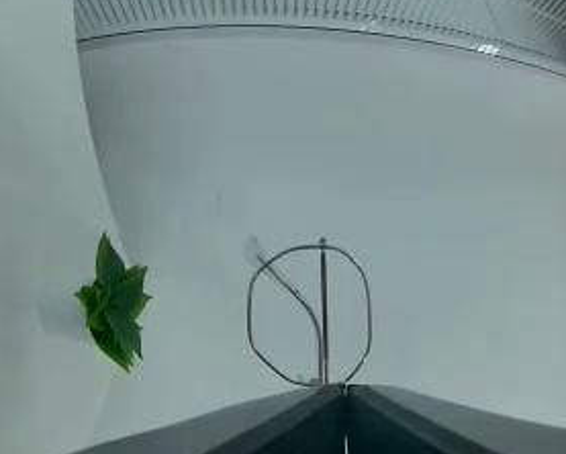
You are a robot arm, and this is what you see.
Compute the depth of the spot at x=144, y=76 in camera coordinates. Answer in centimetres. 70.0 centimetres
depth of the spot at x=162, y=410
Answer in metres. 0.610 metres
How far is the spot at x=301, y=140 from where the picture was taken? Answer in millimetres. 790 millimetres
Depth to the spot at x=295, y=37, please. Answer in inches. 24.8 inches
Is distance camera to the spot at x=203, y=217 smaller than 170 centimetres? Yep
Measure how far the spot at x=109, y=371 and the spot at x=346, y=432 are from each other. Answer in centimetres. 62.1 centimetres
